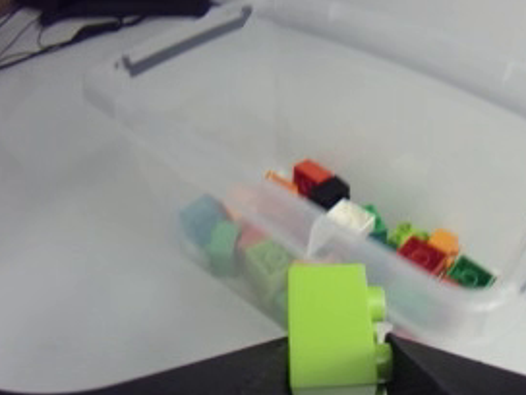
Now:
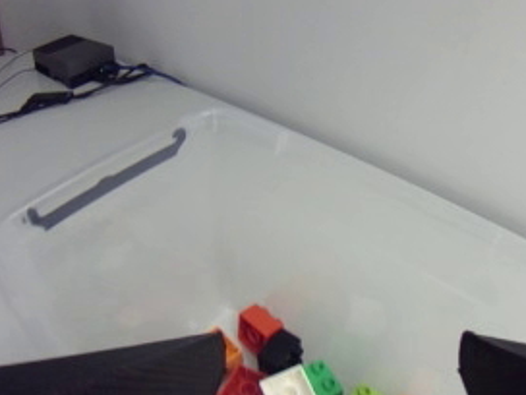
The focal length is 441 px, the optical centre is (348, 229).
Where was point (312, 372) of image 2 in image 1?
[360, 209]
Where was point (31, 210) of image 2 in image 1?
[125, 57]
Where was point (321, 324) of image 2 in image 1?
[367, 174]
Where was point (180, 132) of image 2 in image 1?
[247, 8]
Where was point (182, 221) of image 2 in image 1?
[247, 84]
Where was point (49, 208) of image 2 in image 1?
[139, 56]
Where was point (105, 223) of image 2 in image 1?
[184, 77]
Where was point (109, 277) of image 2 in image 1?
[184, 125]
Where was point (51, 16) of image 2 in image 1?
out of view
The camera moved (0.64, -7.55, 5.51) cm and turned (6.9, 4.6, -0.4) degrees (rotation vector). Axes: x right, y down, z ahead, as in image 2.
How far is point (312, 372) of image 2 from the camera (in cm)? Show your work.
In image 1: (360, 209)
Lens distortion: too large to triangulate
Depth ≈ 31.1 cm
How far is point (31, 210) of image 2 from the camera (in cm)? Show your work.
In image 1: (125, 57)
Lens distortion: too large to triangulate
Depth ≈ 20.0 cm
